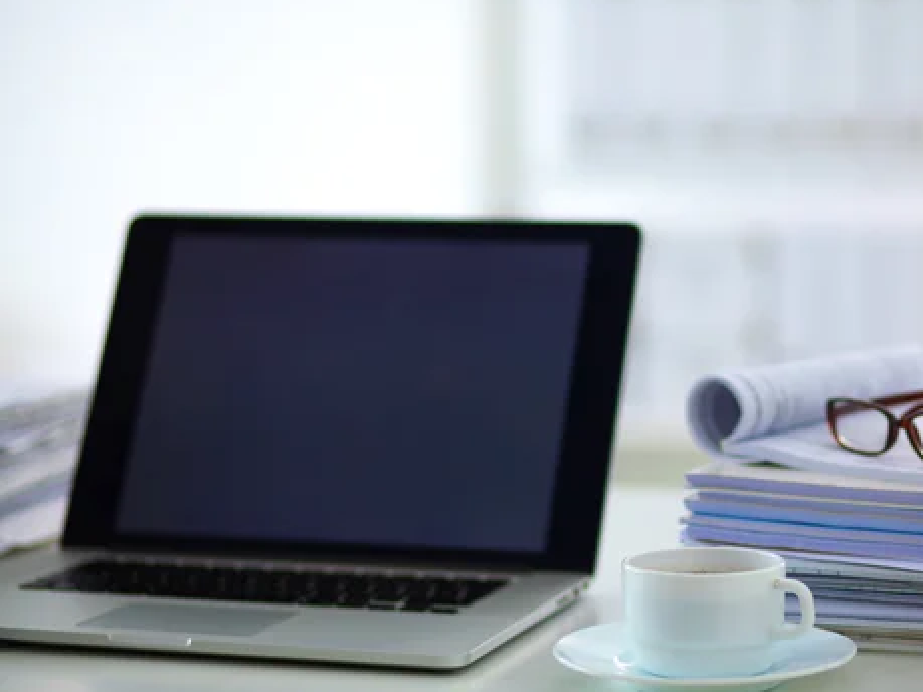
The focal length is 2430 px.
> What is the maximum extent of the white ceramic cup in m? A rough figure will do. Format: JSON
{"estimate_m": 0.1}
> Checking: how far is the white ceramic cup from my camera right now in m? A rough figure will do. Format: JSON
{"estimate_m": 1.2}
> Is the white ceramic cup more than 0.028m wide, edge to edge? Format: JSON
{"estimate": true}
